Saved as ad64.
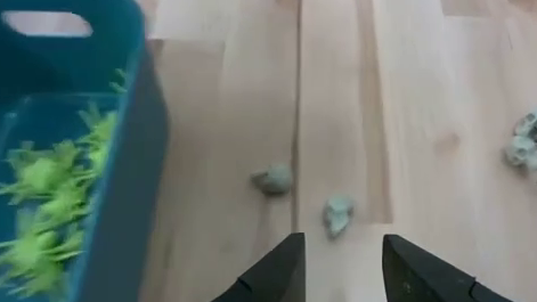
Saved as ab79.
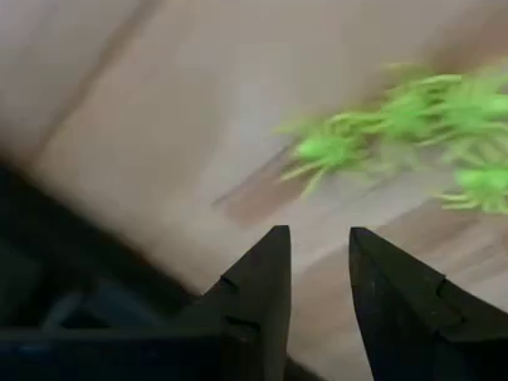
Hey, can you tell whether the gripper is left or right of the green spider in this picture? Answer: Left.
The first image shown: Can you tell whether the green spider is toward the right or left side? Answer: Left.
